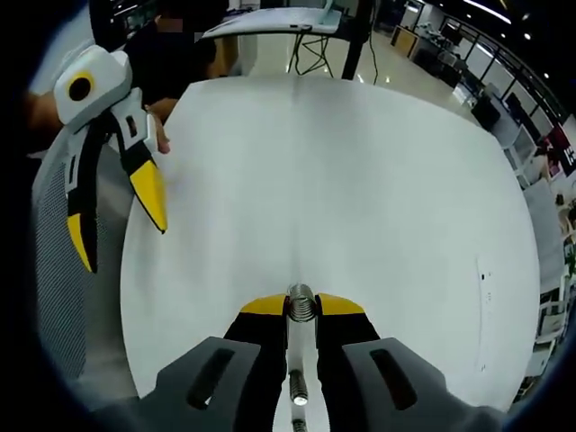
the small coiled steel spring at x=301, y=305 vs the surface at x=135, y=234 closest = the small coiled steel spring at x=301, y=305
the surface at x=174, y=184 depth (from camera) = 0.230 meters
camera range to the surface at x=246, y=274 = 0.193 meters
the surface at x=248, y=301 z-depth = 0.182 meters
